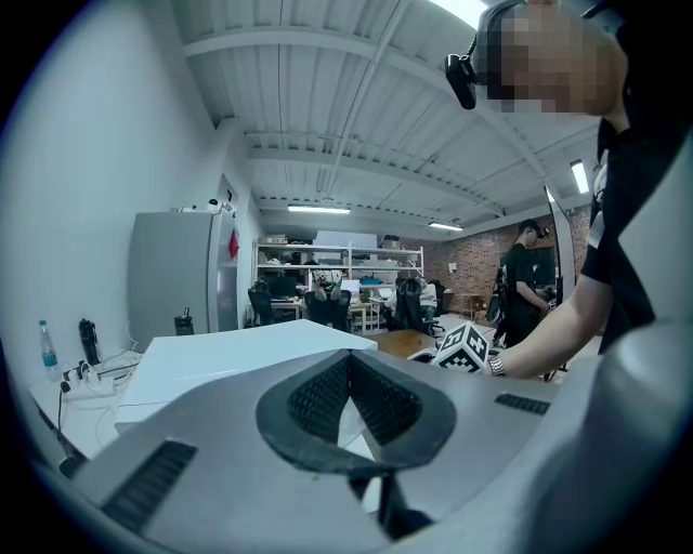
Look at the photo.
**Question:** Now find how far point (373,211) is from the box @ (226,358). I need it in metres. Number only.
**Answer:** 4.03

**Question:** Now find how far point (358,205) is from point (313,124). I need it in metres. Number only.
**Answer:** 2.31

**Question:** Now find how far point (272,124) is from point (263,202). I need it in metres. Number only.
**Answer:** 2.04

**Question:** Now find how far point (468,211) is from point (286,146). I need it in metres. Number only.
**Answer:** 4.26

**Question:** For point (373,211) and the box @ (226,358), which is farther from the camera?
**Answer:** point (373,211)

